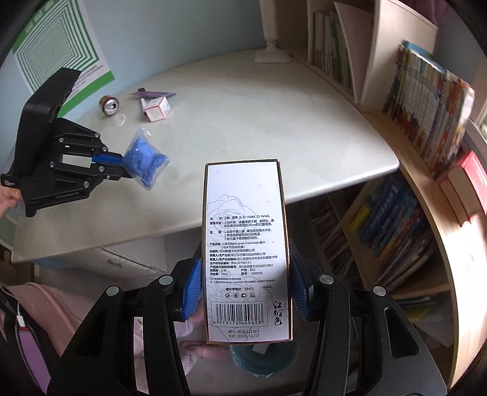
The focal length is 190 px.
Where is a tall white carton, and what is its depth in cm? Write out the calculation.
Location: (243, 243)
Opposite edges: (202, 255), (288, 250)
Apparent span = √((288 − 202)² + (255 − 250)²) = 86 px
Actual span ≈ 4.7 cm
Distance from the camera = focal length × actual span ÷ apparent span = 190 × 4.7 ÷ 86 = 10.4 cm
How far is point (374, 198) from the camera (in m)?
0.418
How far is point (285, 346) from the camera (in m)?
0.562
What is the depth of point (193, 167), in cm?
28.2
